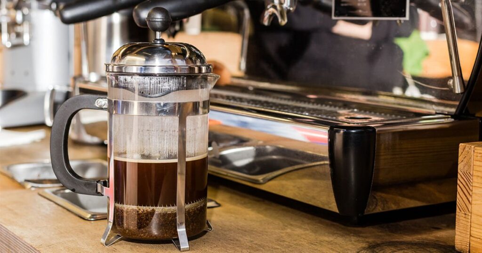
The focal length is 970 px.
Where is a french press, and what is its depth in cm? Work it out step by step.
Pixel: (148, 140)
Edge pixels: (142, 238), (156, 7)
Apparent size = √((156 − 142)² + (238 − 7)²) = 231 px
Physical size ≈ 23.8 cm
Distance = focal length × physical size / apparent size = 970 × 23.8 / 231 = 99.9 cm
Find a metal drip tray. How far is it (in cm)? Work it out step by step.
Pixel: (306, 106)
Edge pixels: (211, 94), (423, 114)
Apparent size = √((423 − 211)² + (114 − 94)²) = 213 px
Physical size ≈ 28.1 cm
Distance = focal length × physical size / apparent size = 970 × 28.1 / 213 = 128.0 cm
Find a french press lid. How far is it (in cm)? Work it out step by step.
Pixel: (158, 52)
Edge pixels: (114, 52), (202, 53)
Apparent size = √((202 − 114)² + (53 − 52)²) = 88 px
Physical size ≈ 8.8 cm
Distance = focal length × physical size / apparent size = 970 × 8.8 / 88 = 97.0 cm
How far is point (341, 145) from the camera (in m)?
1.028
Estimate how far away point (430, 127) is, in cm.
109.6
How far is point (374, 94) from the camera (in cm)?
128.3
